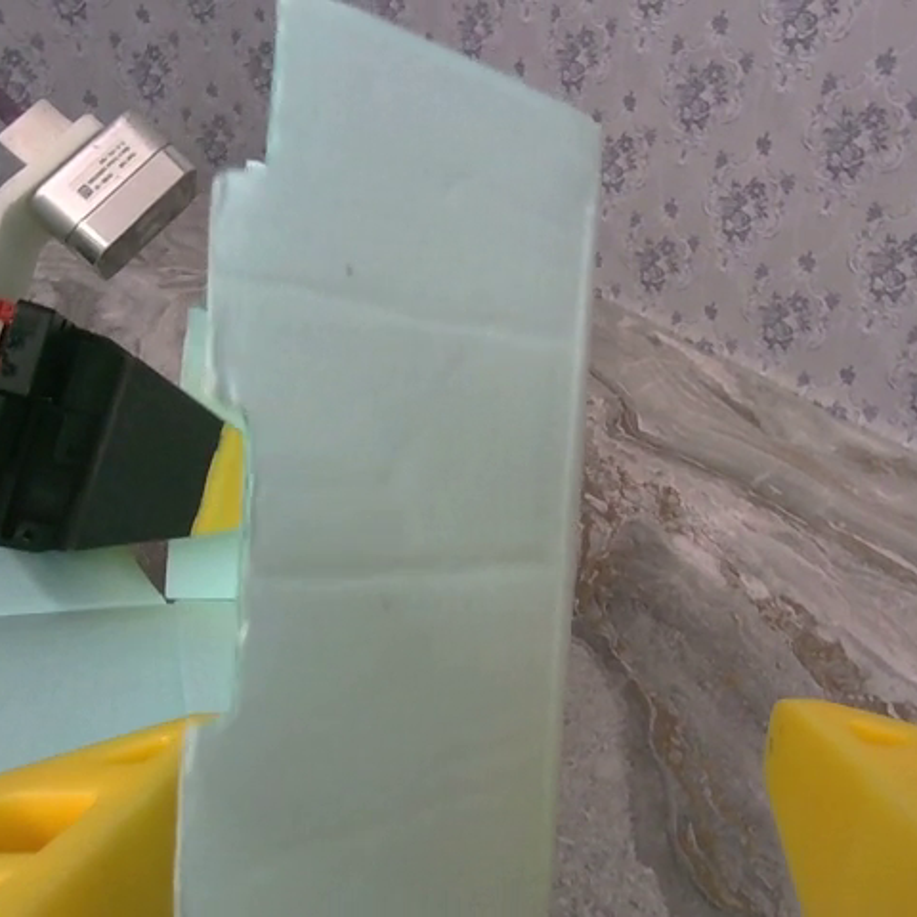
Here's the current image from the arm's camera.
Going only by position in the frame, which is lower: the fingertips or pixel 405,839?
pixel 405,839
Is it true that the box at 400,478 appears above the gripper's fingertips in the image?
yes
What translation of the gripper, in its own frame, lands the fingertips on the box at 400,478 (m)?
left: 0.009, up: 0.043, back: 0.012
